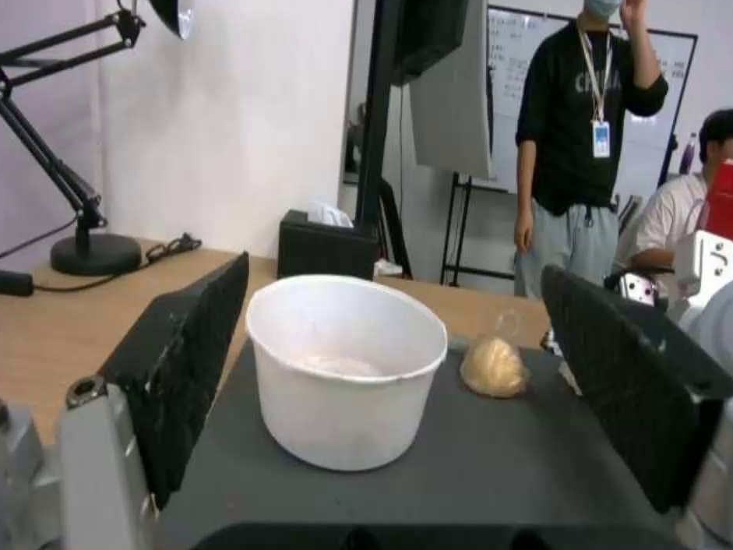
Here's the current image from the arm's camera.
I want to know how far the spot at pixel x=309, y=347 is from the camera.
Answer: 0.519 m
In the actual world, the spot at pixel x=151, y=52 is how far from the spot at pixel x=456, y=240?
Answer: 2.575 m
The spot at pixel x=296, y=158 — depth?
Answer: 0.856 m
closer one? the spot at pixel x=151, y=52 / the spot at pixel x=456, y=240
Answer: the spot at pixel x=151, y=52
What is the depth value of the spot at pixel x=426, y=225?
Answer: 3.137 m
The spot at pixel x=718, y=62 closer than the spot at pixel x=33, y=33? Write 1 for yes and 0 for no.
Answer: 0
